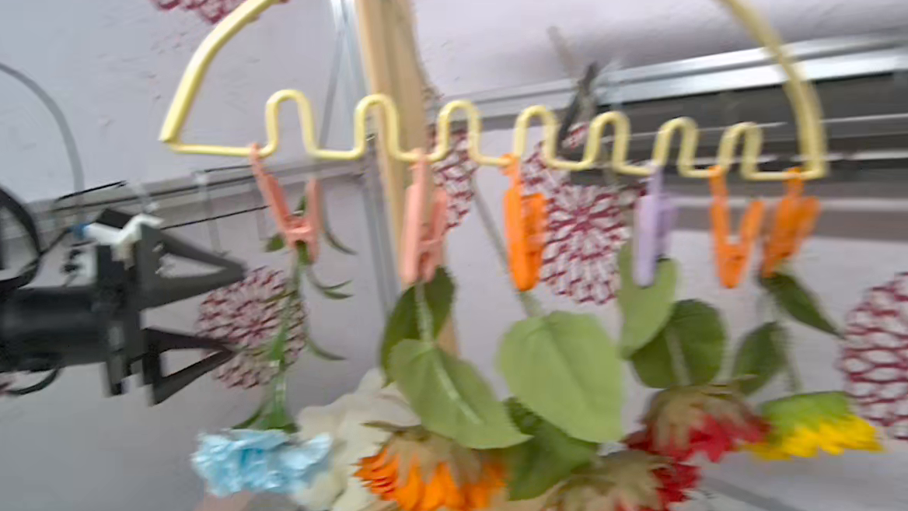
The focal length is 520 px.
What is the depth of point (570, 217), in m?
0.67
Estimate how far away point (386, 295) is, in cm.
93.4
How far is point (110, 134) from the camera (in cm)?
61.4
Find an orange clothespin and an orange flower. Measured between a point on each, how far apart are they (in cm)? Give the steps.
Orange clothespin: at (421, 211), depth ≈ 34.5 cm
Orange flower: at (427, 474), depth ≈ 33.1 cm
Difference in the image plane ≈ 15.8 cm
Depth difference = 34.5 − 33.1 = 1.4 cm
Straight-line distance = √(difference in the image plane² + depth difference²) = √(15.8² + 1.4²) = 15.9 cm
